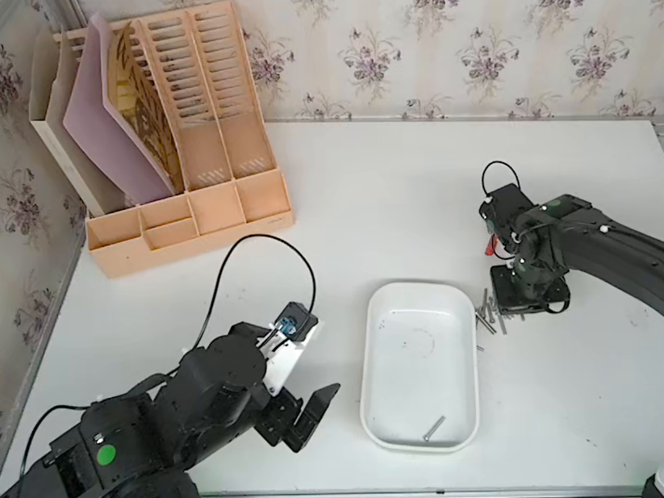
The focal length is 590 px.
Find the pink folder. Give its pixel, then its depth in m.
(131, 170), 0.935 m
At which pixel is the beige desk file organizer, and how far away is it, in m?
(186, 78), 1.120 m
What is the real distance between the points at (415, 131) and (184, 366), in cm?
83.5
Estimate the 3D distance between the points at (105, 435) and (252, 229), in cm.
56.0
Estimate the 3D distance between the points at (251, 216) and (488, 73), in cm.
55.2
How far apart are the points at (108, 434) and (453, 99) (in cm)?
92.3
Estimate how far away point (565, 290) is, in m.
0.829
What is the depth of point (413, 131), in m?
1.258
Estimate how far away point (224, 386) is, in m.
0.497
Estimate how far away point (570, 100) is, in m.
1.246
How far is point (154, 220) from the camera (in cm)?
99.3
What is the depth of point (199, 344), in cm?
51.1
